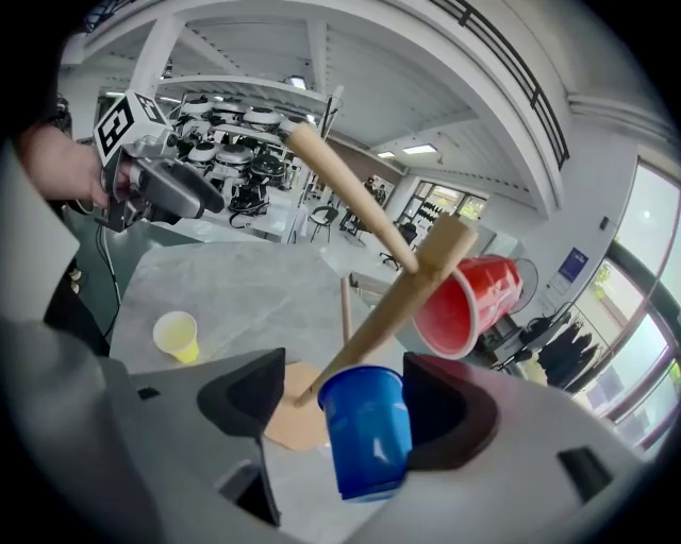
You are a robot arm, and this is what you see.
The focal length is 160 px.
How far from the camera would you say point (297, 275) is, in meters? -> 0.524
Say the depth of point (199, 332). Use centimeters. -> 25.0
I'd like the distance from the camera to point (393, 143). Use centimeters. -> 348.5
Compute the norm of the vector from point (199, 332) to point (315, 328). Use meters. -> 0.264
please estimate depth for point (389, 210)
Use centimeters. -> 512.3
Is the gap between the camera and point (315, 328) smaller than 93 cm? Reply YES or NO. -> YES
